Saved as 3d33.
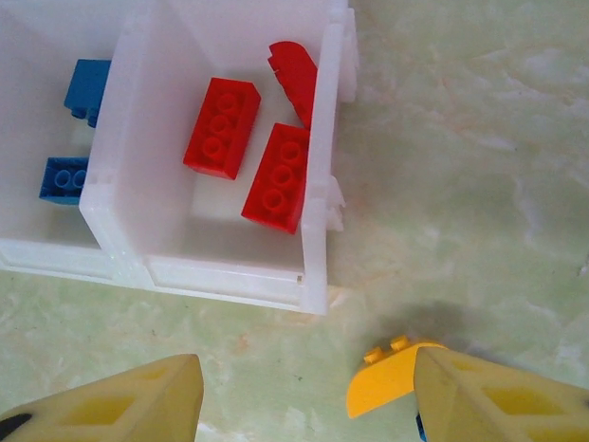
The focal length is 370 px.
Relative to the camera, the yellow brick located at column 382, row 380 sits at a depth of 18.6 cm.
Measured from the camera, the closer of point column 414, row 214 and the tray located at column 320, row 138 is the tray located at column 320, row 138.
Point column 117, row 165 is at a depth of 19.5 cm.
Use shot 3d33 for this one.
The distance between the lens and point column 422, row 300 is 21.9 cm.
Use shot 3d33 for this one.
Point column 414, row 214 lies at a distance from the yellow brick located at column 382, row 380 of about 10.1 cm.
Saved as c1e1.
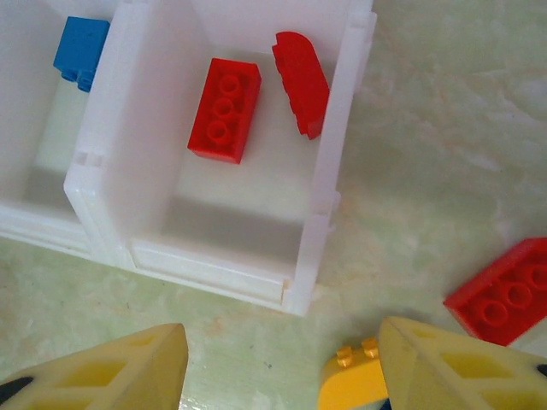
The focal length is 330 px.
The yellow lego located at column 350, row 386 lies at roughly 17.6 cm from the camera.
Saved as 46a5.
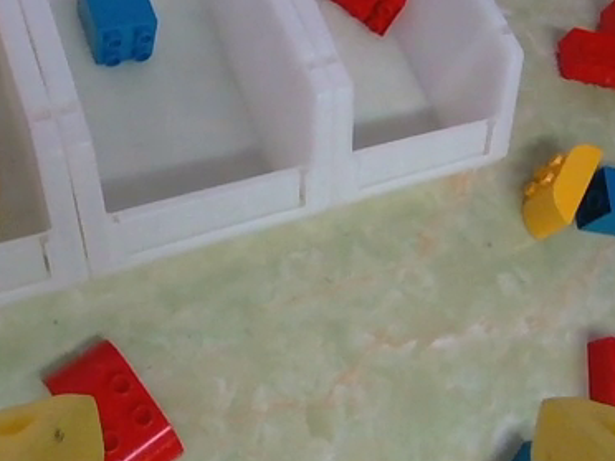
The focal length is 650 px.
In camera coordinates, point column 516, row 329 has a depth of 37.7 cm.
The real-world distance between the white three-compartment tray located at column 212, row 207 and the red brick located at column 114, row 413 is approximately 9.8 cm.
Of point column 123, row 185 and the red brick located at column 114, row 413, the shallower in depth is the red brick located at column 114, row 413.
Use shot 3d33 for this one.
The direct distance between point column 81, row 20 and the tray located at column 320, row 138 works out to 19.6 cm.
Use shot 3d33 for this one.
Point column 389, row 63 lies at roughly 25.5 cm from the camera.
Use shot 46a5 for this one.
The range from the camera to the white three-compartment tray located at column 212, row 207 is 30.0 cm.
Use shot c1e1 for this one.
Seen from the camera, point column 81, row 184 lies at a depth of 16.3 cm.
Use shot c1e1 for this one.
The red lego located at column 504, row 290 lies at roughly 18.1 cm from the camera.
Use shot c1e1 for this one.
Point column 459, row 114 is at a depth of 21.8 cm.
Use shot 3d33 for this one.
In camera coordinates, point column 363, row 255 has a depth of 23.2 cm.
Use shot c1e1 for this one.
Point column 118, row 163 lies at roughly 17.0 cm from the camera.
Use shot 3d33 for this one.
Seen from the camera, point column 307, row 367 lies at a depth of 22.7 cm.
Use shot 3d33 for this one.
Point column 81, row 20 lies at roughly 24.7 cm from the camera.
